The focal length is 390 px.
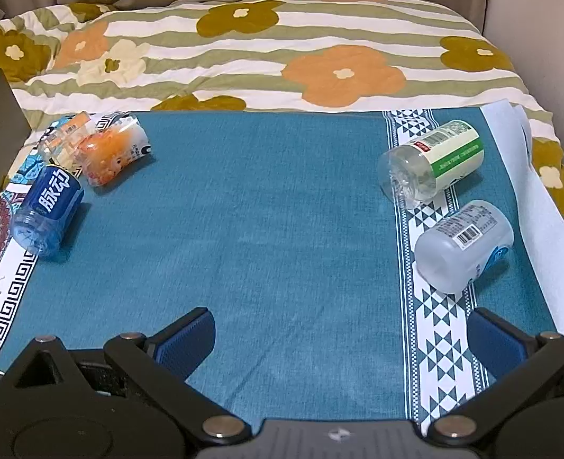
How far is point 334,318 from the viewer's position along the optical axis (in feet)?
1.050

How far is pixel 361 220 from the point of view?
381 mm

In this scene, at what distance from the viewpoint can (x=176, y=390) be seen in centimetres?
7.1

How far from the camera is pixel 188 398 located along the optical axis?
0.068m

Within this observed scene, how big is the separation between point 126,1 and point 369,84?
120.2 centimetres

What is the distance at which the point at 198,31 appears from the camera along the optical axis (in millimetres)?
1056

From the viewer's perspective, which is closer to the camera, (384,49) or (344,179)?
(344,179)

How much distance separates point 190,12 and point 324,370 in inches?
47.75

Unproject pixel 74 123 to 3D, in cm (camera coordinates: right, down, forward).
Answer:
(-26.5, -12.8, 43.4)

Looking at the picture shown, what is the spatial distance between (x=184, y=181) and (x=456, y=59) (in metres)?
0.809

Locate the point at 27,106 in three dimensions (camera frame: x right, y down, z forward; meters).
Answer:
(-0.752, -0.342, 0.928)

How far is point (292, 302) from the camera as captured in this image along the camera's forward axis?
0.333 meters

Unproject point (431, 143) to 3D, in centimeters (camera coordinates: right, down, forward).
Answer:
(14.3, -8.3, 35.5)

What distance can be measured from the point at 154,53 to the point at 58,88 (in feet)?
0.987

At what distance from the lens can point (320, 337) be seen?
0.311 m

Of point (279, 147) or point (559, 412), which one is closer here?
point (559, 412)

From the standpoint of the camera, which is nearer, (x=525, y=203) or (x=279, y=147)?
(x=525, y=203)

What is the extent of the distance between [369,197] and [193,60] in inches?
30.58

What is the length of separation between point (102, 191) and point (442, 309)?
1.275ft

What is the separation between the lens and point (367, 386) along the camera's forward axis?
0.924 ft

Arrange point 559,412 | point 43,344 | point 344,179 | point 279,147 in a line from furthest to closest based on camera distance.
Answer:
point 279,147
point 344,179
point 43,344
point 559,412

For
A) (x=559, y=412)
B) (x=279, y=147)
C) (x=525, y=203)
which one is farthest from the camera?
(x=279, y=147)

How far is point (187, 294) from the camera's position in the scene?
0.346 metres
